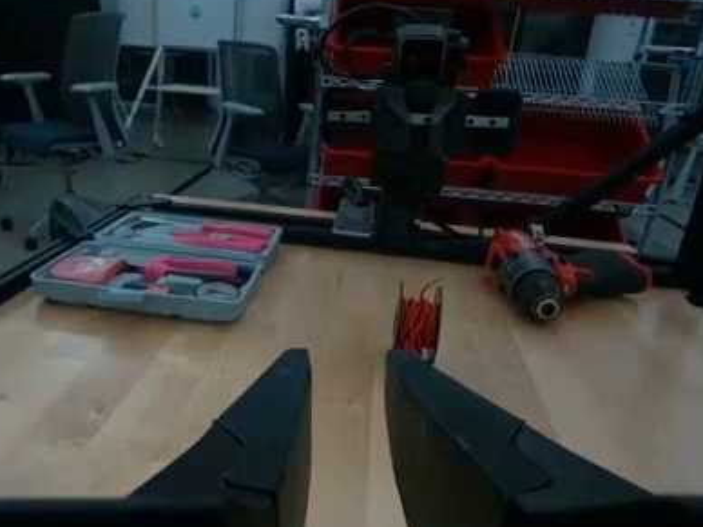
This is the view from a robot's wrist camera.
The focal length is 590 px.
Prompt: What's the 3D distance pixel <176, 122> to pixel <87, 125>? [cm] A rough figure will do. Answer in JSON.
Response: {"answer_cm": 245}

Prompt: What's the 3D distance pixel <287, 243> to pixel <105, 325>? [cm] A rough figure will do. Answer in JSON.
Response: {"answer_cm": 31}

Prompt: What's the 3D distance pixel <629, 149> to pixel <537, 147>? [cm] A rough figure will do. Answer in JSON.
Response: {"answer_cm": 31}

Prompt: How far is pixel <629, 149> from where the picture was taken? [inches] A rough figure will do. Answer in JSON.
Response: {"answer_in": 85}

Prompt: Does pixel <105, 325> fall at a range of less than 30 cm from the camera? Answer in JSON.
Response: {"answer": false}

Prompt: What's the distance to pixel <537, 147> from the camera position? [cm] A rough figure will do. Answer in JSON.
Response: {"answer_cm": 218}

